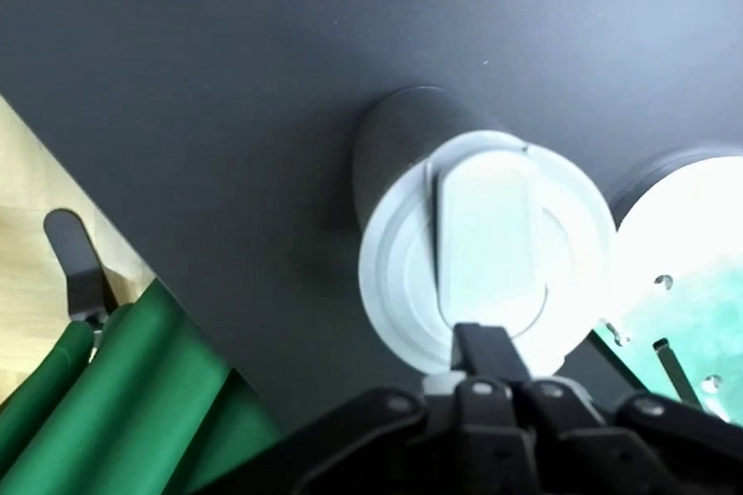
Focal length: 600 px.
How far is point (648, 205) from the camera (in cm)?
42.2
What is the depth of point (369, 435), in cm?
10.9
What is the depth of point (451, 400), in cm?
13.3
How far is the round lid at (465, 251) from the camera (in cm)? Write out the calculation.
True size: about 8.2 cm
Opposite edges: (361, 249), (610, 255)
Size in the image = sqrt((610 - 361)^2 + (255 - 249)^2) = 249 px
Depth = focal length * true size / size in the image = 600 * 8.2 / 249 = 19.8 cm
